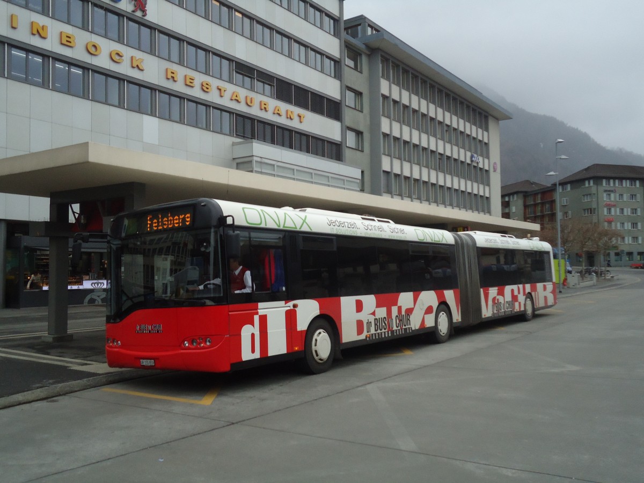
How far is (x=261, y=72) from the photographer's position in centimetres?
3766

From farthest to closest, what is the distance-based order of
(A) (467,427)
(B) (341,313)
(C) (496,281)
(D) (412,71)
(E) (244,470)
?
(D) (412,71), (C) (496,281), (B) (341,313), (A) (467,427), (E) (244,470)

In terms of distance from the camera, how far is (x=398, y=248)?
1327 cm

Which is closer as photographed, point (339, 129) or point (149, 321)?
point (149, 321)

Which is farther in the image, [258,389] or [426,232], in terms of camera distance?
[426,232]

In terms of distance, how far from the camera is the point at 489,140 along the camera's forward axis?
67.6 m

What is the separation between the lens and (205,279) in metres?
8.66

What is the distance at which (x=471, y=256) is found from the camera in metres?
16.6

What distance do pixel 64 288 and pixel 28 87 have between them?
16602 mm

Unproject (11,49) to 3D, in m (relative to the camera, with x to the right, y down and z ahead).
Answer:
(-13.83, -8.57, 26.77)

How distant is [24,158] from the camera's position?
39.8 ft

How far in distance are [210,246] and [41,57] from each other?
23.7 m

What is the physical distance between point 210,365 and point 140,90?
25.9 metres

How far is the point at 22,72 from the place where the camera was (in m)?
27.1

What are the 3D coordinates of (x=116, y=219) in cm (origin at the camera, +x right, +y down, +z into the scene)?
(-337, -37, 986)

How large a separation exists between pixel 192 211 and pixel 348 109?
3858 centimetres

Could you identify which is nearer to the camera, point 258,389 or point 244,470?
point 244,470

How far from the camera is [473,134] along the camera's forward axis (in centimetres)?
6388

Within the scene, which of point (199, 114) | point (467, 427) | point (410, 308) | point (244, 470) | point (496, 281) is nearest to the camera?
point (244, 470)

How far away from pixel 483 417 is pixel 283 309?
12.4ft

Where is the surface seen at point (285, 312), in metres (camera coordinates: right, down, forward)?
(-0.58, 1.15, 9.70)

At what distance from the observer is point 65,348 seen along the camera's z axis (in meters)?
13.5

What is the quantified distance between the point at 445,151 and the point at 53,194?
158 feet
